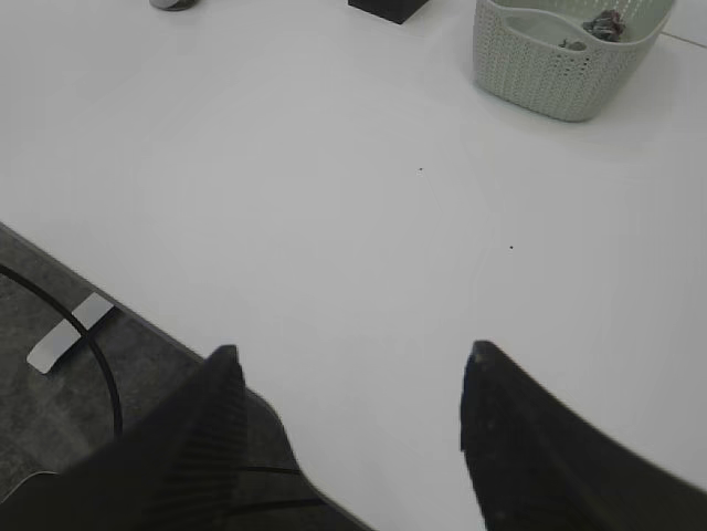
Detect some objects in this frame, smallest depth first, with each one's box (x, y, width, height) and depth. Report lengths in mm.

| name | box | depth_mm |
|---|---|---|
| gray plastic basket | [474, 0, 201, 122] | 458 |
| dark crumpled object | [582, 10, 43, 32] | 561 |

